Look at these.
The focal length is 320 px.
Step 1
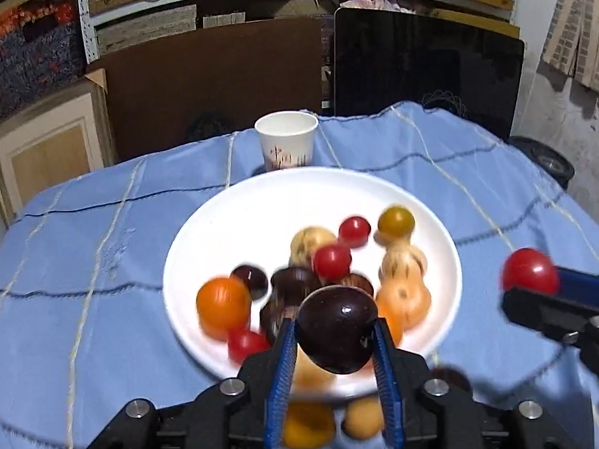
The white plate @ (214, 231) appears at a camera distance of 30.1cm.
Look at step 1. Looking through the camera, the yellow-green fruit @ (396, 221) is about 29.0cm away.
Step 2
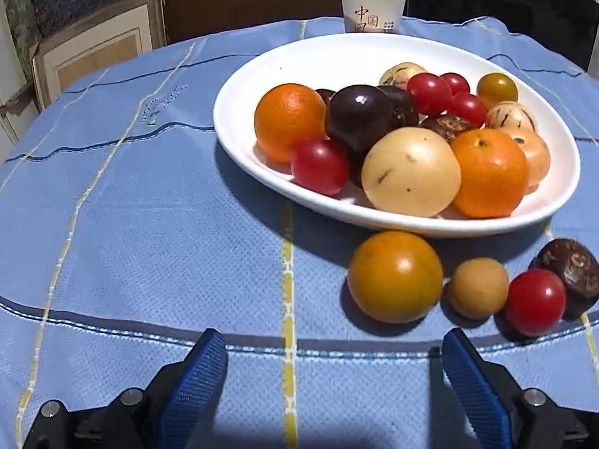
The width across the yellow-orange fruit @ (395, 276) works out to 3.8cm.
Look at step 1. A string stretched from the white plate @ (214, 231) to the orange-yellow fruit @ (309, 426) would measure 21.1cm.
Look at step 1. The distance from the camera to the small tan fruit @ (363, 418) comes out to 17.8cm.
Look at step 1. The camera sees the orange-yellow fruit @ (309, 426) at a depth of 16.5cm.
